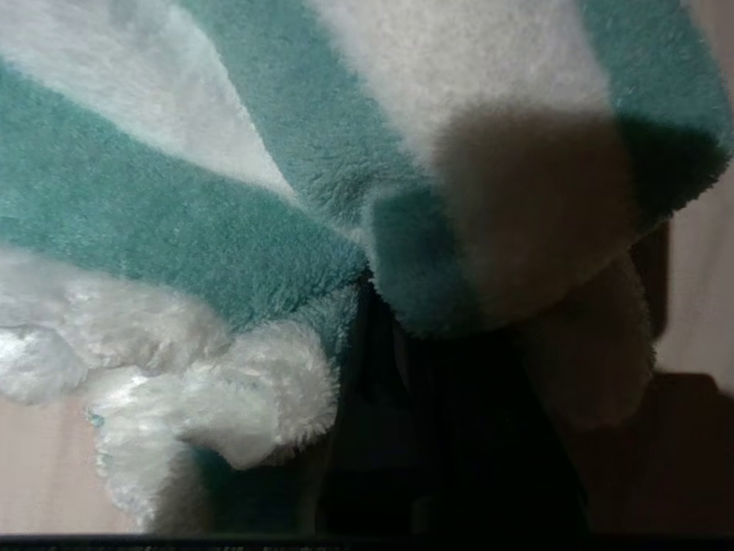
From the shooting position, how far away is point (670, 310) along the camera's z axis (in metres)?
0.131

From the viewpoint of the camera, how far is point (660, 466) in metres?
0.137

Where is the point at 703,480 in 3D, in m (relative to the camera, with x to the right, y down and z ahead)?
(0.097, 0.059, 0.137)

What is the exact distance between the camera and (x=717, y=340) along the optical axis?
131 millimetres

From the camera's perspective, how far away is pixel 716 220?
12.7 centimetres

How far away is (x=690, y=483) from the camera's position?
0.451 ft

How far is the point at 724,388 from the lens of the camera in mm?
133

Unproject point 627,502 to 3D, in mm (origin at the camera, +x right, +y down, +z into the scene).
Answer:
(76, 66, 140)

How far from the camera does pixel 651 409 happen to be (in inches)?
5.32

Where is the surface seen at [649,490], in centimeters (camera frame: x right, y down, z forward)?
(8.2, 6.2, 13.9)

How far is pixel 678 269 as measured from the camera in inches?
5.10

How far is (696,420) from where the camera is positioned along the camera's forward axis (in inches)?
5.30
